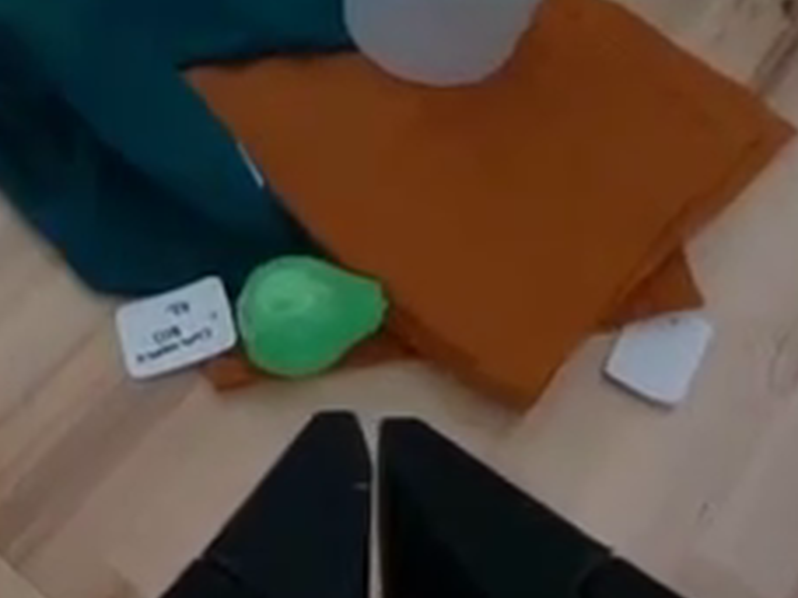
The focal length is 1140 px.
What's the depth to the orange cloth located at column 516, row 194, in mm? 538
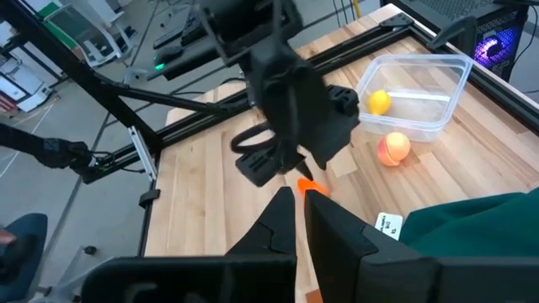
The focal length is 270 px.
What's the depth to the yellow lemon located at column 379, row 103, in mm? 517
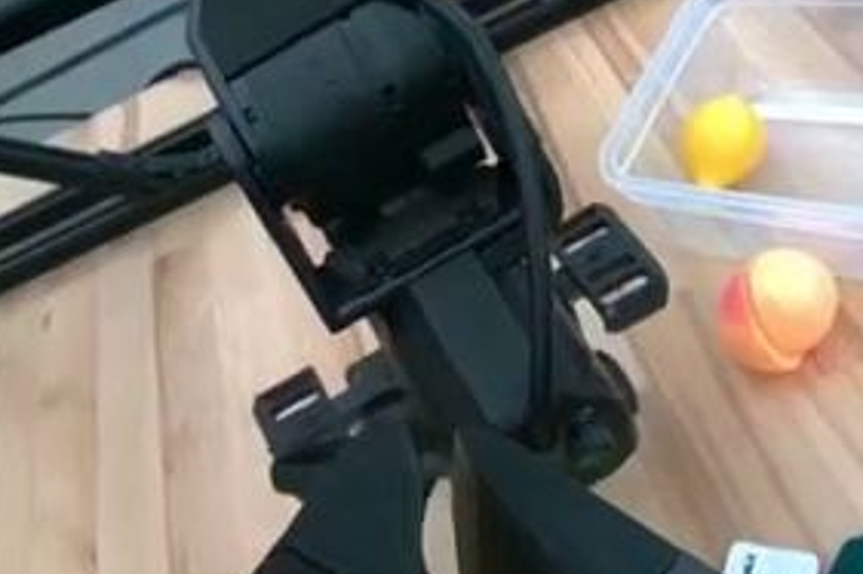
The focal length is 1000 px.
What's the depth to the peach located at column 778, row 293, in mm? 447
